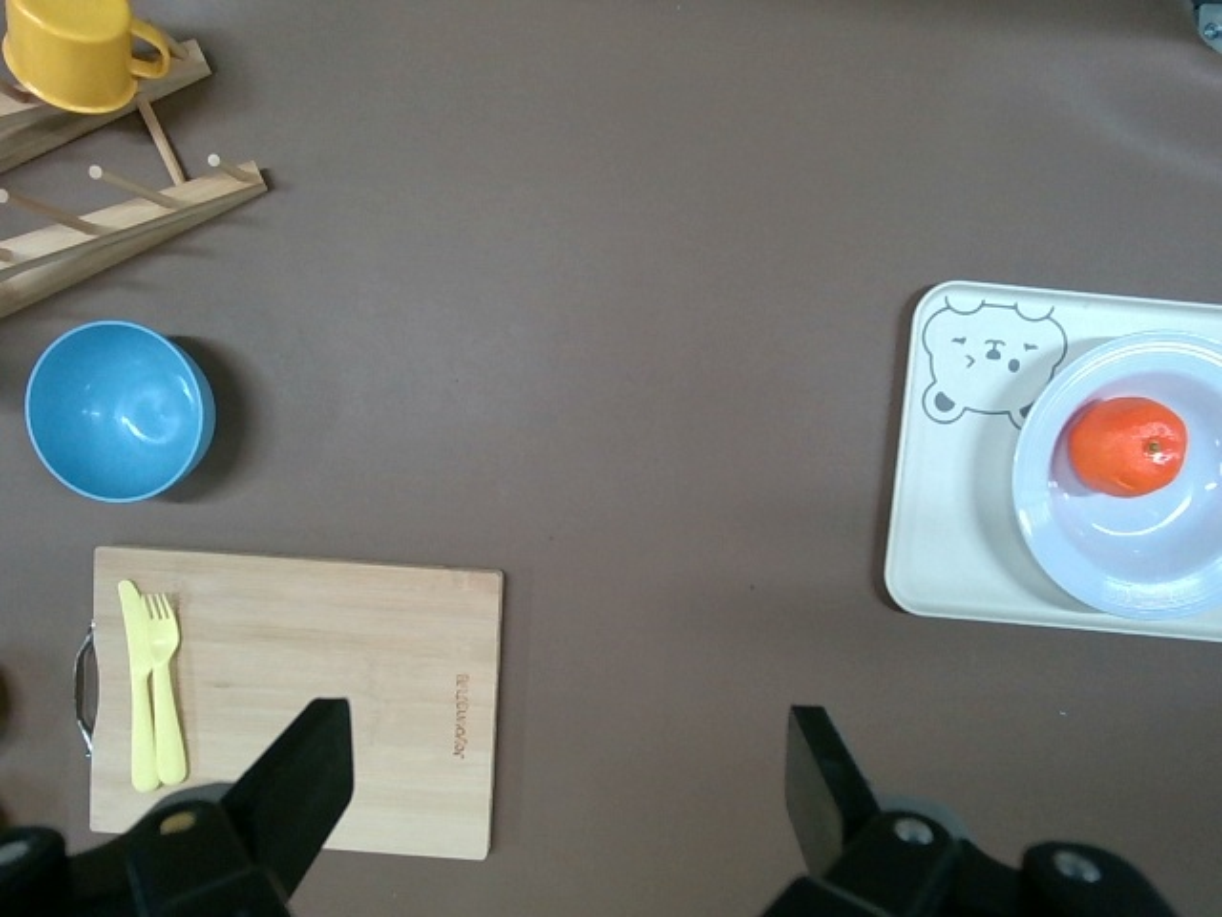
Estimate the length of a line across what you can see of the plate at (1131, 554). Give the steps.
Actual size ≈ 21.8 cm
Edges: (1116, 339), (1116, 614)
Apparent size = 614 - 339 = 275 px
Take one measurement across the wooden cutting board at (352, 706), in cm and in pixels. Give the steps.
Actual size ≈ 32.5 cm
Edges: (99, 691), (495, 715)
Apparent size = √((495 - 99)² + (715 - 691)²) = 397 px
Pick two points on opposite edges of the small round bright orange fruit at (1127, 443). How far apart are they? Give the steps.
Actual size ≈ 7.4 cm
Edges: (1127, 398), (1127, 495)
Apparent size = 495 - 398 = 97 px
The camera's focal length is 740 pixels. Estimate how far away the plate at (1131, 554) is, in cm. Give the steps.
Depth = focal length · actual size / apparent size = 740 · 21.8 / 275 = 58.7 cm
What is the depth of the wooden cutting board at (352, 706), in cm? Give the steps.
Depth = focal length · actual size / apparent size = 740 · 32.5 / 397 = 60.6 cm
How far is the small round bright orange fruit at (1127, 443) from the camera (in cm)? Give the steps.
Depth = focal length · actual size / apparent size = 740 · 7.4 / 97 = 56.5 cm
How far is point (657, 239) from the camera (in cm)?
58.8
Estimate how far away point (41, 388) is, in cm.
54.9
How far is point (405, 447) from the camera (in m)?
0.597
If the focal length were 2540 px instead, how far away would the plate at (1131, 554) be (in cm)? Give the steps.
Depth = focal length · actual size / apparent size = 2540 · 21.8 / 275 = 201.4 cm
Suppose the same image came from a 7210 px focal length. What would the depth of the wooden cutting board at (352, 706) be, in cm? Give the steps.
Depth = focal length · actual size / apparent size = 7210 · 32.5 / 397 = 590.2 cm
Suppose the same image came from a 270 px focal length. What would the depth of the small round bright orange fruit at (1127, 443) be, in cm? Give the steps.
Depth = focal length · actual size / apparent size = 270 · 7.4 / 97 = 20.6 cm
